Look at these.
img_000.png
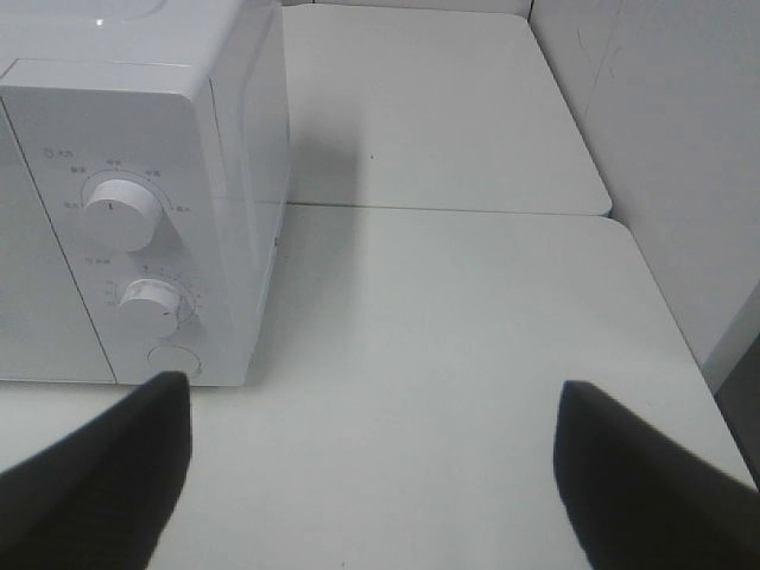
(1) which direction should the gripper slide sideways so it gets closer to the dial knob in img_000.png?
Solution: left
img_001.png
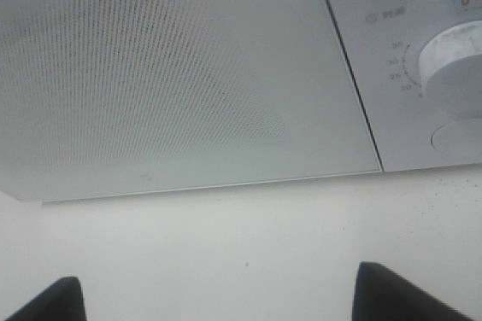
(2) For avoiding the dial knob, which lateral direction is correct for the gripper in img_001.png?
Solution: left
